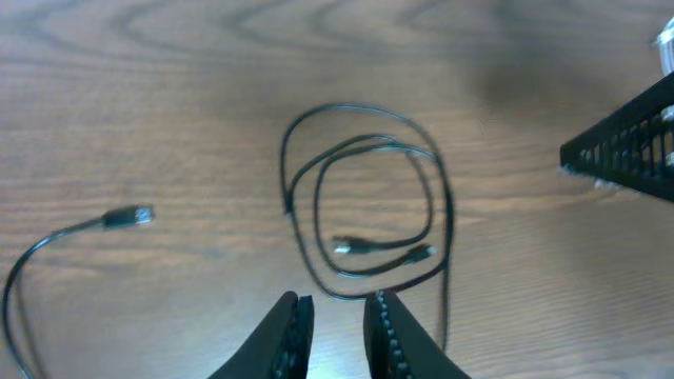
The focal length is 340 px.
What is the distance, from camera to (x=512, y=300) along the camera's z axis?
35.3 cm

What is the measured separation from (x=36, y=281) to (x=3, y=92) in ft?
0.597

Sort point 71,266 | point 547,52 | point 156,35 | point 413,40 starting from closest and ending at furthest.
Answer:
point 71,266, point 156,35, point 413,40, point 547,52

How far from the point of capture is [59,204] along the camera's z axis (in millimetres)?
306

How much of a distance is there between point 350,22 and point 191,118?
0.208 metres

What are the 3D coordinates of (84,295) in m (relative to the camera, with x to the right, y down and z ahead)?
(-0.222, 0.092, 0.294)

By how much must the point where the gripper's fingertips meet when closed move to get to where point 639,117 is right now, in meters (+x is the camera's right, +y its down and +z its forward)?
(0.152, -0.070, 0.075)

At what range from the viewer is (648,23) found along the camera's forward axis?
467mm

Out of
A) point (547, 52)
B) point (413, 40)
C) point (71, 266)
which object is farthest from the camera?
point (547, 52)

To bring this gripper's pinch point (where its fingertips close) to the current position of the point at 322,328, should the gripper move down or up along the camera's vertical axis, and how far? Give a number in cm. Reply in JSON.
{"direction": "down", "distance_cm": 9.6}

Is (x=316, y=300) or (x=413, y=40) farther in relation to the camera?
(x=413, y=40)

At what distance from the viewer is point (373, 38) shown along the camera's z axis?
39.4cm

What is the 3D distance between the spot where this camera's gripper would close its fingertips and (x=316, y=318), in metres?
0.251

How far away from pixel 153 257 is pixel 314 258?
147 mm

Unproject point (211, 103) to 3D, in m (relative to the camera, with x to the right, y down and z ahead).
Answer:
(-0.131, -0.088, 0.348)

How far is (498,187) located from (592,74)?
21.5 cm

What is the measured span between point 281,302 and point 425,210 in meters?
0.296

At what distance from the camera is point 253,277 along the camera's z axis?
31.9 cm

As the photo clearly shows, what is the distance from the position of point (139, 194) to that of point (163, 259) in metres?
0.066

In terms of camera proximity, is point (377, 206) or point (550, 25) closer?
point (377, 206)

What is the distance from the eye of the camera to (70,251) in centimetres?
30.0

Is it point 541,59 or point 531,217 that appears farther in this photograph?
point 541,59

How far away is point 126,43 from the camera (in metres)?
0.348

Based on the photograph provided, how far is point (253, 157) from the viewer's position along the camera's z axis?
0.343 m

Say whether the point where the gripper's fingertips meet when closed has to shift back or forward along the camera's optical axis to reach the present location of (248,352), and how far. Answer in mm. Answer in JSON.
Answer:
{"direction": "back", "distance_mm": 34}

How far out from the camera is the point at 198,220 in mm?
322

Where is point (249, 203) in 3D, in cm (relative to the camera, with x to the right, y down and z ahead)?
(-8.8, 1.3, 33.3)
